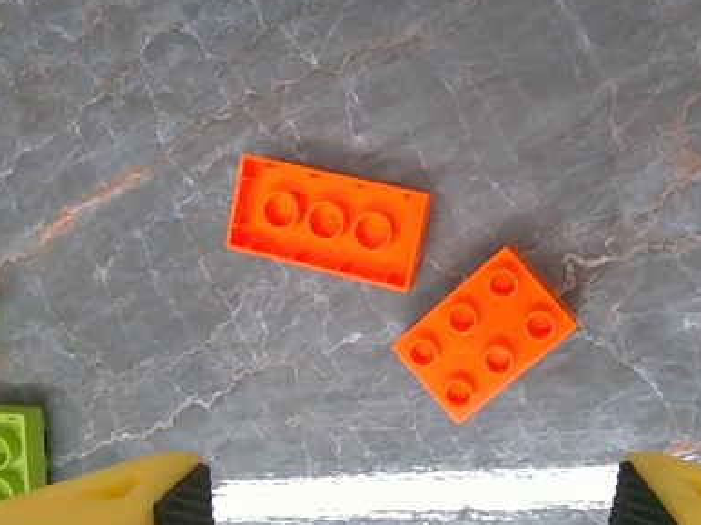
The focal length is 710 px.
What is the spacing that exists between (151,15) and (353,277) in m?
0.121

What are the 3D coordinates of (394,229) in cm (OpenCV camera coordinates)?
(1.4, -1.1, 22.5)

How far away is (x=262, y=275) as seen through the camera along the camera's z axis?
25.3cm

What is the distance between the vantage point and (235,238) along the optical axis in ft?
0.788

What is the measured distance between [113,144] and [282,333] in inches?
3.68

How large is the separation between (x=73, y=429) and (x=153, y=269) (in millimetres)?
72

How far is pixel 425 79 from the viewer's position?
8.96 inches

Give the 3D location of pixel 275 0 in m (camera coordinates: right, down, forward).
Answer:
(-0.026, -0.090, 0.240)

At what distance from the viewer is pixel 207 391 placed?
26.4cm

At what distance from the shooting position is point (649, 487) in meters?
0.079

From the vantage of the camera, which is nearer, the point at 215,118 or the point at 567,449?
the point at 567,449

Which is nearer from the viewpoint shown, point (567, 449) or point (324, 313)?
point (567, 449)

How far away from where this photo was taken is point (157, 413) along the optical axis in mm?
272

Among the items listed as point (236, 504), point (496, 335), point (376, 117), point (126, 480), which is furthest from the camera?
point (236, 504)

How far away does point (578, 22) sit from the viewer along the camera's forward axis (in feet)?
0.693

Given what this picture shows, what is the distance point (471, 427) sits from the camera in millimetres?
236

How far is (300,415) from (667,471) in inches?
7.23

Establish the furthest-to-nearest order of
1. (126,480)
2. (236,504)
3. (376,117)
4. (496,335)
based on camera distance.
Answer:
(236,504), (376,117), (496,335), (126,480)

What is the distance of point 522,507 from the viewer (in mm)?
234

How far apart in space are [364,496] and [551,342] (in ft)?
0.295

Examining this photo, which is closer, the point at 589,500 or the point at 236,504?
the point at 589,500

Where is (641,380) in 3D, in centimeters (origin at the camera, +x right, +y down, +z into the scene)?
(9.1, 3.7, 21.8)
